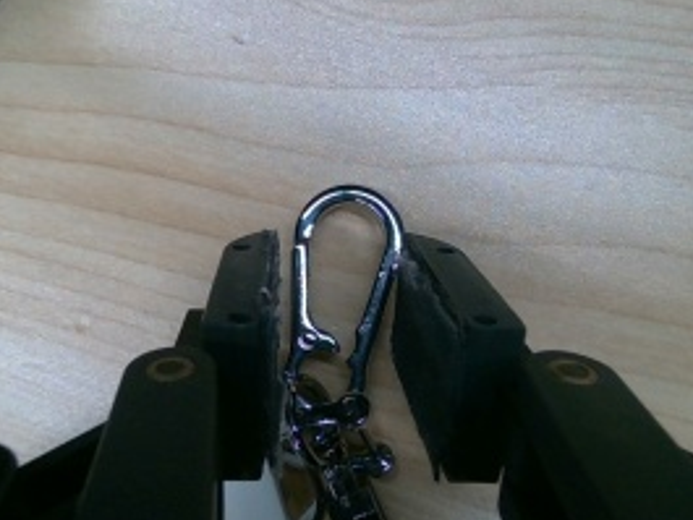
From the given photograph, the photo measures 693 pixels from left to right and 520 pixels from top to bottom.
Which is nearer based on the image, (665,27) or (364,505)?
(364,505)

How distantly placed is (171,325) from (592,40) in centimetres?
10.4

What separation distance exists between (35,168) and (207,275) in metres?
0.044

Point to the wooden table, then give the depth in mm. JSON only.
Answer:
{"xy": [587, 105], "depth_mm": 120}

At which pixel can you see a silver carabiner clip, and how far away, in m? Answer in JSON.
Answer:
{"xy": [341, 278], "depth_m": 0.116}

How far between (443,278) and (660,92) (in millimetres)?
71

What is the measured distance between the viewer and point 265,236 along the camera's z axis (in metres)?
0.113

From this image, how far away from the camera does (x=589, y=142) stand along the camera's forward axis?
12.0cm

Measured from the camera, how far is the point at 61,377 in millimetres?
114

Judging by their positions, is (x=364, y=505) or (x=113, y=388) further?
(x=113, y=388)

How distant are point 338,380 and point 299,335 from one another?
0.035 ft

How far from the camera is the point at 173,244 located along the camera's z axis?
0.116m

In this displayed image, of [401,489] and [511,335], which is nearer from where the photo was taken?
[511,335]

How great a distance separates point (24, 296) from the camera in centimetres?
11.5

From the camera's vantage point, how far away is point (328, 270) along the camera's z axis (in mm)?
117

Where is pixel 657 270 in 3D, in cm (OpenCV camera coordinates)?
(6.2, 0.2, 11.9)

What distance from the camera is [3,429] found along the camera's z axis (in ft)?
0.372

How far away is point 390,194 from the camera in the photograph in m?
0.118

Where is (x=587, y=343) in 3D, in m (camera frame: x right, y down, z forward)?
(0.048, 0.017, 0.118)
